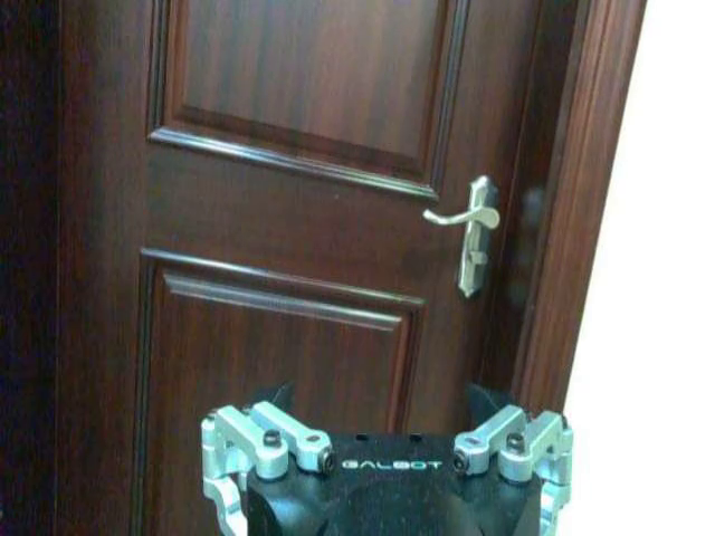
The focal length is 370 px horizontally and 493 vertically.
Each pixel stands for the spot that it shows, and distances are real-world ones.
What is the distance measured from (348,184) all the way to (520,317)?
0.305 metres

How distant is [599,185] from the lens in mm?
491

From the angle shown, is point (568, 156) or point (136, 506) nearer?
point (568, 156)

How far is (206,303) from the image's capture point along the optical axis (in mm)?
588

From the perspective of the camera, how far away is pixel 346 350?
62.0cm

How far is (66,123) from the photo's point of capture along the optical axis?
0.530m

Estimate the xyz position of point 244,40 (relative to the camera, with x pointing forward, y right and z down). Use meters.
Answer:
(0.541, -0.175, -0.259)

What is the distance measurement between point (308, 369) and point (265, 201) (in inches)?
8.69

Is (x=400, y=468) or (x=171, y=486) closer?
(x=400, y=468)

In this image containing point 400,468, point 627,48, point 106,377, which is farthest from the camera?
point 106,377

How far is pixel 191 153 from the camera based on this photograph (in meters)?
0.554

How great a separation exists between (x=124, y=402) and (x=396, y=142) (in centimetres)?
54.9

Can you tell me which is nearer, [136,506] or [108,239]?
[108,239]

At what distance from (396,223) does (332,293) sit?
0.443ft

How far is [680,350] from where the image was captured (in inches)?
22.18

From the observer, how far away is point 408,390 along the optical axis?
25.24 inches

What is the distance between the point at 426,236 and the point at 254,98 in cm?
31.4

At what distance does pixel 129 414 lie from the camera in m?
0.605

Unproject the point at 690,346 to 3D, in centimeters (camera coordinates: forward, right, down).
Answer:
(56.4, 51.3, 8.7)

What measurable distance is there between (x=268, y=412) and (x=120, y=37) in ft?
1.836

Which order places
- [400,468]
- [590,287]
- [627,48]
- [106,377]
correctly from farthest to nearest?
[106,377] > [590,287] > [627,48] > [400,468]

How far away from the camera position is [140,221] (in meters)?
0.562

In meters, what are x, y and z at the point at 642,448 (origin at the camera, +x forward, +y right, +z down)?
(0.581, 0.452, 0.212)
